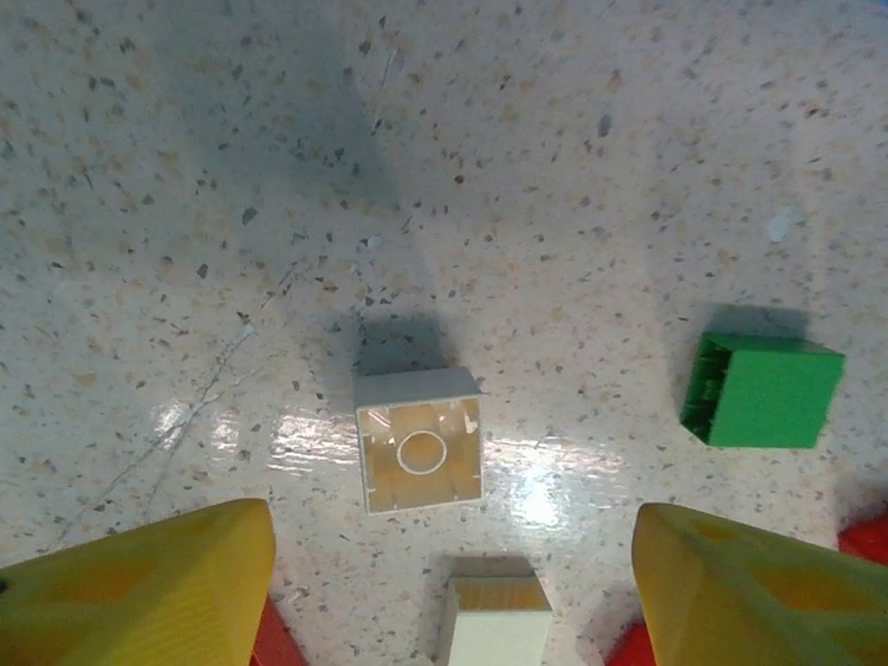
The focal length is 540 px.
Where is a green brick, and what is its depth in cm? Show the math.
Pixel: (763, 393)
Edges: (758, 447), (766, 336)
Size in the image = sqrt((766 - 758)^2 + (447 - 336)^2) = 111 px
Actual size: about 3.4 cm
Depth = focal length * actual size / size in the image = 540 * 3.4 / 111 = 16.5 cm
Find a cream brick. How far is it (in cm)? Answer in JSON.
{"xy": [419, 451], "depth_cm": 13.7}
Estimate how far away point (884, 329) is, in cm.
17.6
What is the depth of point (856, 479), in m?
0.194
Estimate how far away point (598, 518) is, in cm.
18.1
